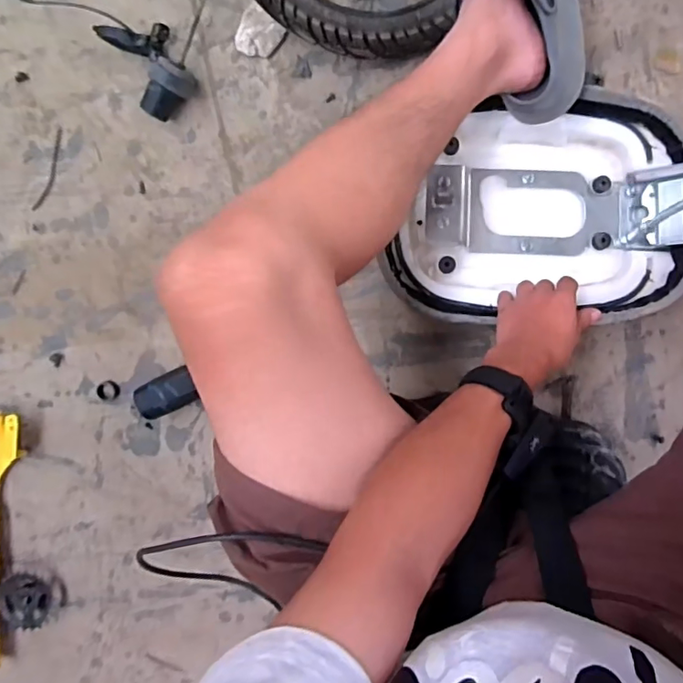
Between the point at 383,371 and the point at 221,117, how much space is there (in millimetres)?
396

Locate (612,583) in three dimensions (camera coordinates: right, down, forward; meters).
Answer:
(0.202, 0.178, 0.376)

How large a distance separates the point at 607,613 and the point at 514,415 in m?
0.152

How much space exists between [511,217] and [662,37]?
29.8 cm

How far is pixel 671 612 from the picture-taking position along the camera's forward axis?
1.153 ft

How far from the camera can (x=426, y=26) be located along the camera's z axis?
588 millimetres

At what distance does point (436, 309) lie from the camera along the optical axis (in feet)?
1.917

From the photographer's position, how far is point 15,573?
2.672ft

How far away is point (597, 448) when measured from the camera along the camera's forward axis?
57.7 centimetres

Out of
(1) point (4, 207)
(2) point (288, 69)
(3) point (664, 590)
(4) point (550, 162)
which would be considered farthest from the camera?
(1) point (4, 207)

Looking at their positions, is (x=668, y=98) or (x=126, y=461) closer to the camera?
(x=668, y=98)

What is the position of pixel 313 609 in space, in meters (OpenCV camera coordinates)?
(-0.012, 0.146, 0.304)

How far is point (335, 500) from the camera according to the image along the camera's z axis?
0.399 m

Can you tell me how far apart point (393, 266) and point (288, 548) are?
12.73 inches

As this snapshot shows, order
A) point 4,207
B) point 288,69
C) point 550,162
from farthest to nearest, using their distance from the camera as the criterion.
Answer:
point 4,207 → point 288,69 → point 550,162

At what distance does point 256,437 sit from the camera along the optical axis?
38.7 cm

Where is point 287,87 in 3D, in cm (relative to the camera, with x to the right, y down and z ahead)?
(-6.5, -33.0, 68.7)

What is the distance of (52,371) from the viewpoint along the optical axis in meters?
0.786

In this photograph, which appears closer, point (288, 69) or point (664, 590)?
point (664, 590)

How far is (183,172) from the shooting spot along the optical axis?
2.390 feet

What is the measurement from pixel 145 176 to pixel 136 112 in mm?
83

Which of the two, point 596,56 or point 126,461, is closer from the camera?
point 596,56

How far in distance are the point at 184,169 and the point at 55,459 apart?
0.438 metres
